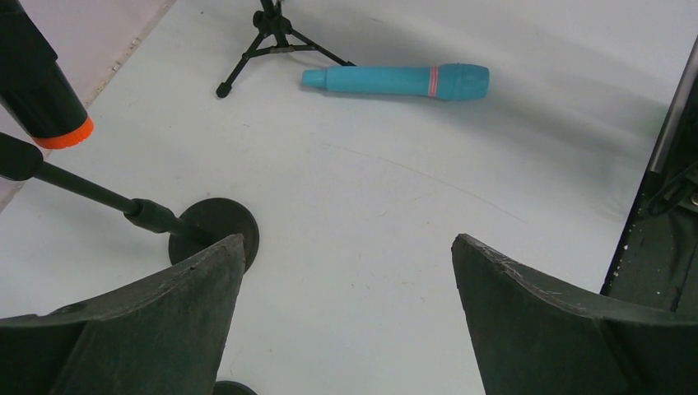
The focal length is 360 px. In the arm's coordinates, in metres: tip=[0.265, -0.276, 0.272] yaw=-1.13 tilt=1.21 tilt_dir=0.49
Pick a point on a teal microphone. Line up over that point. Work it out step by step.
Teal microphone: pixel (454, 81)
Going straight down, the gripper lands at: (378, 291)
Gap right in the picture ≈ 0.101 m
Gap up in the picture ≈ 0.239 m
Picture right, in the arm's axes = (cos(yaw), sin(yaw)) = (cos(-1.13), sin(-1.13)) = (0.427, -0.904)
Picture up, in the arm's axes = (-sin(yaw), cos(yaw)) = (0.904, 0.427)
Move = gap right × picture right + gap up × picture up = 0.101 × (0.427, -0.904) + 0.239 × (0.904, 0.427) = (0.259, 0.011) m
New position = tip + move = (0.265, -0.276) + (0.259, 0.011) = (0.524, -0.265) m
Length of the move = √(0.259² + 0.011²) = 0.259 m
Lined up before the move (within 0.02 m)? 0.259 ≥ 0.02, so no
